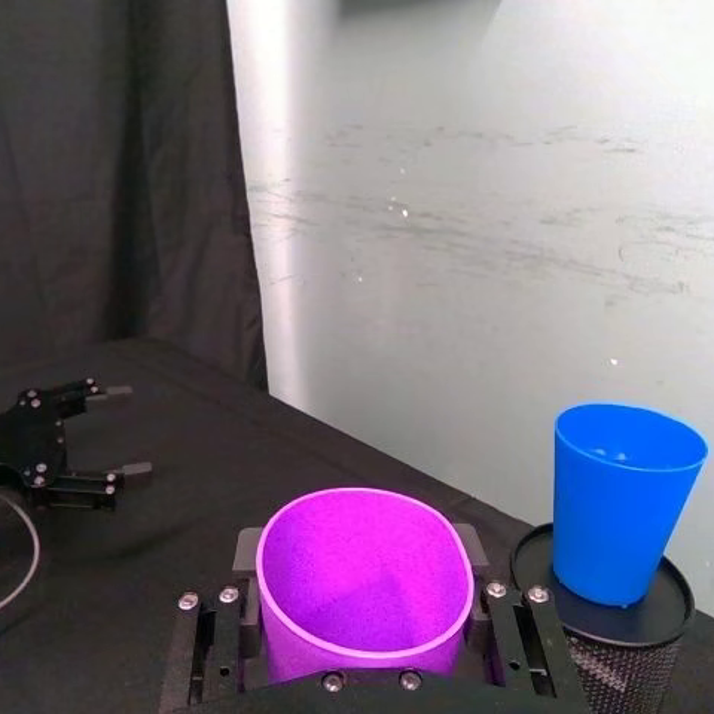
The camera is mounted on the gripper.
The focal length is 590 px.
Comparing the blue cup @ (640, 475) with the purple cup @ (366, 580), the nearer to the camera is the purple cup.
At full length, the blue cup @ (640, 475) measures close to 9.5 centimetres.
